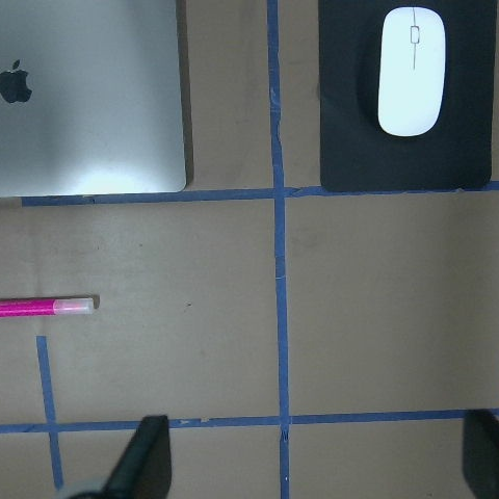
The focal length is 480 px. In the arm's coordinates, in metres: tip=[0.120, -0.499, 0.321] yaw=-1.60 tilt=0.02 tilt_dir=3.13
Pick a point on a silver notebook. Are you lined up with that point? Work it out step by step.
Silver notebook: pixel (61, 88)
Where the gripper would land: (290, 271)
Offset right in the image ≈ -0.209 m
Offset up in the image ≈ 0.177 m
Image right, in the arm's axes = (cos(yaw), sin(yaw)) = (cos(-1.60), sin(-1.60)) = (-0.029, -1.000)
Image up, in the arm's axes = (-sin(yaw), cos(yaw)) = (1.000, -0.029)
Move = offset right × image right + offset up × image up = -0.209 × (-0.029, -1.000) + 0.177 × (1.000, -0.029) = (0.183, 0.204) m
Goal = tip + move = (0.120, -0.499) + (0.183, 0.204) = (0.303, -0.295) m
Distance to move = √(0.183² + 0.204²) = 0.274 m
Lined up (within 0.02 m)? 0.274 ≥ 0.02, so no
